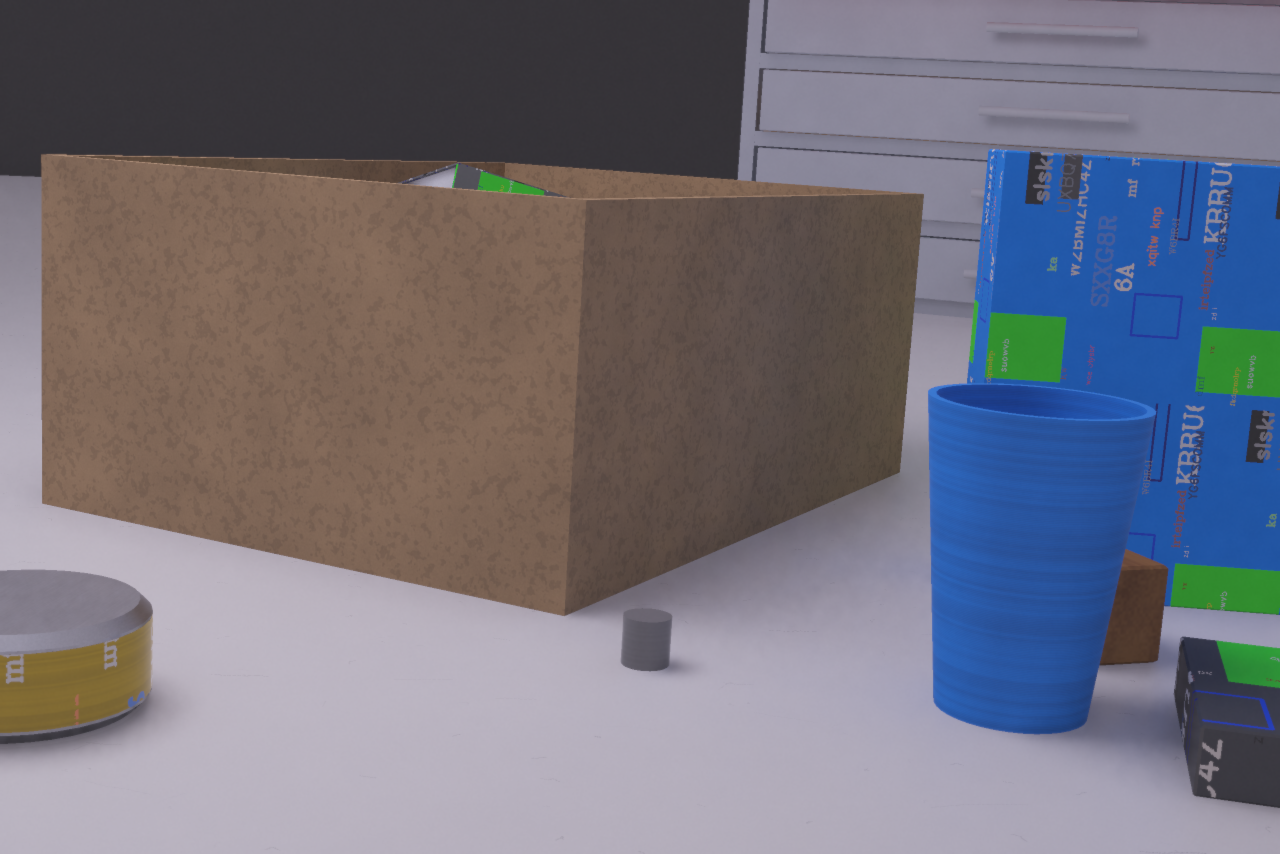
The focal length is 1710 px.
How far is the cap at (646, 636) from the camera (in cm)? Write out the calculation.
Real size ≈ 2.3 cm
Endpoints: (644, 670), (648, 608)
Apparent size = √((648 − 644)² + (670 − 608)²) = 62 px
Depth = focal length × real size ÷ apparent size = 1710 × 2.3 ÷ 62 = 63.4 cm
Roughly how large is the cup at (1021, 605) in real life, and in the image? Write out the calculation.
Real size ≈ 13.0 cm
Endpoints: (1009, 731), (1043, 386)
Apparent size = √((1043 − 1009)² + (731 − 386)²) = 347 px
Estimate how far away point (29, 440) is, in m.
0.990
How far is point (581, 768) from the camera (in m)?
0.538
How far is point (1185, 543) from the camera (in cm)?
76.8
